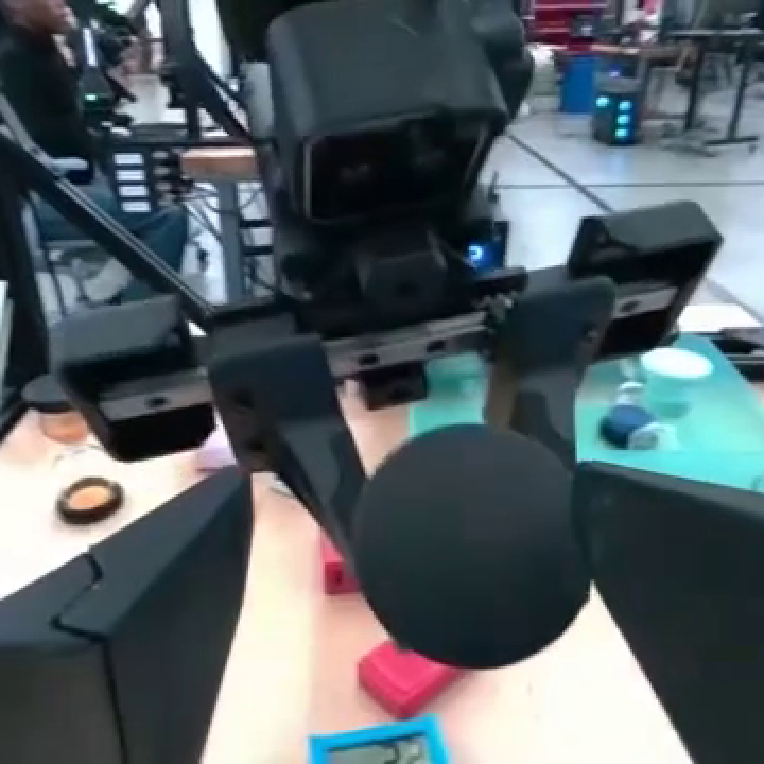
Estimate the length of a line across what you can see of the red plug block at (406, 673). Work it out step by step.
Real span ~ 3.7 cm
Edge pixels: (378, 645), (432, 699)
Apparent span = sqrt((432 - 378)**2 + (699 - 645)**2) = 76 px
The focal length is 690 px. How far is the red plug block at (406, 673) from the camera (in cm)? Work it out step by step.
Depth = focal length * real span / apparent span = 690 * 3.7 / 76 = 33.6 cm
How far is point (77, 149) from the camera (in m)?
1.98
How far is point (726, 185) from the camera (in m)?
4.62
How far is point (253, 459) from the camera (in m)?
0.20
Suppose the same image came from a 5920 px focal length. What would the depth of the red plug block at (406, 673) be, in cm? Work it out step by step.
Depth = focal length * real span / apparent span = 5920 * 3.7 / 76 = 288.2 cm
